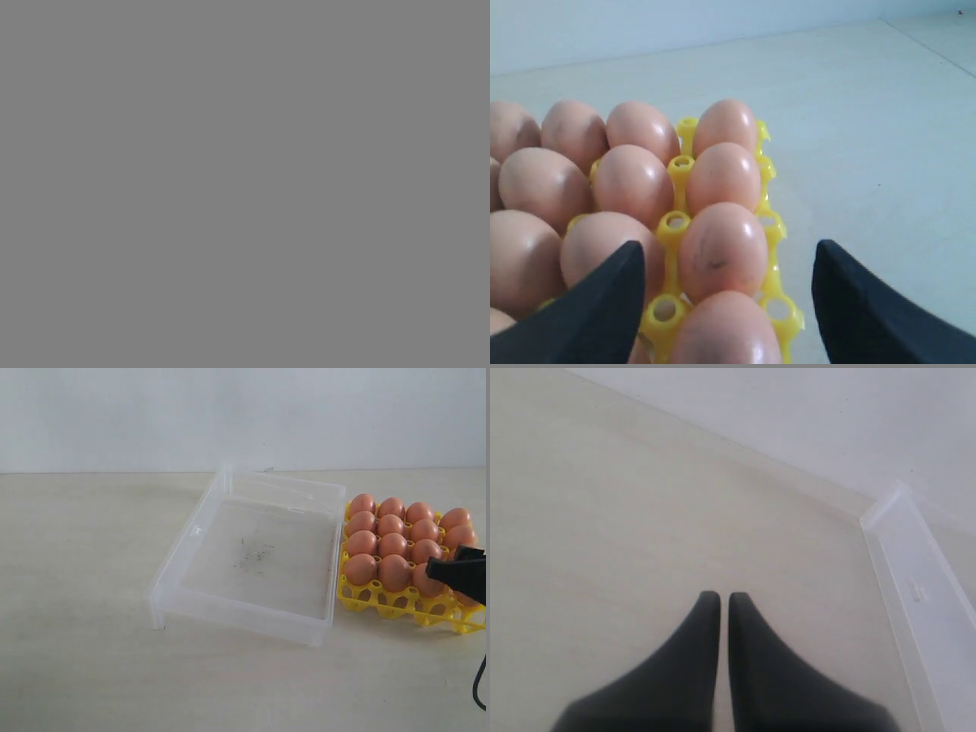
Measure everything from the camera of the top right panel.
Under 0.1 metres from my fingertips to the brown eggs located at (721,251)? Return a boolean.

True

